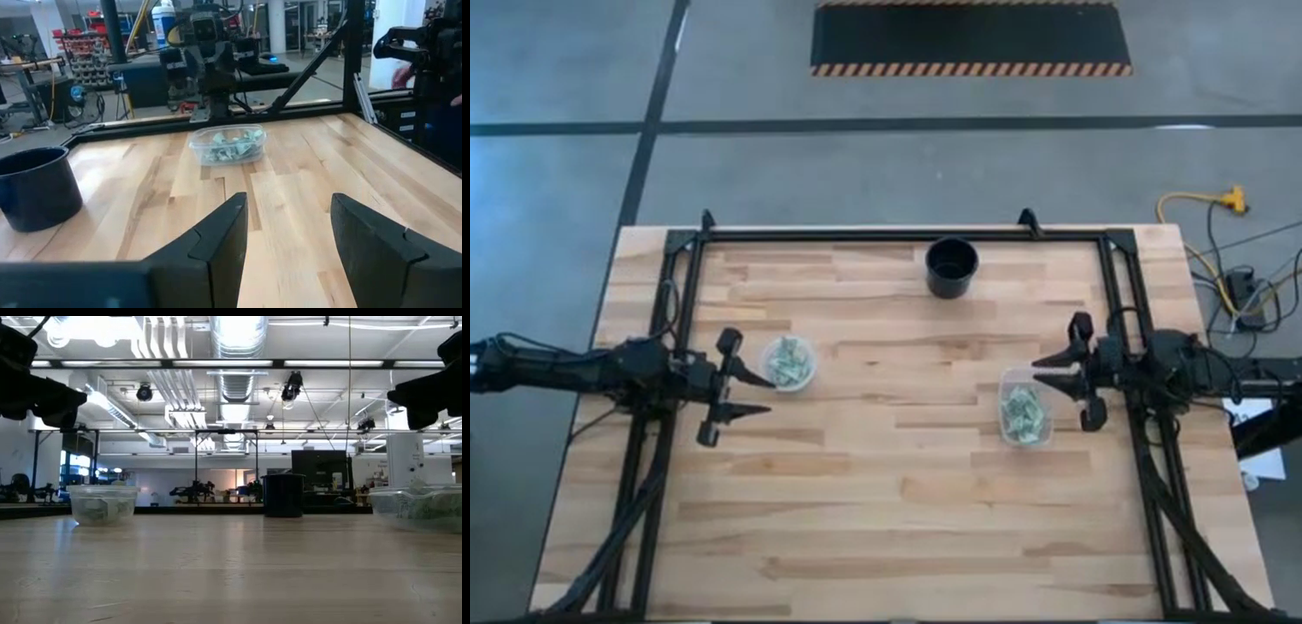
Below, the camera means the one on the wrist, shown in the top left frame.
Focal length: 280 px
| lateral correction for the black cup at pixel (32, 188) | left |
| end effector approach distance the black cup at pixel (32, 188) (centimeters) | 22.8 |
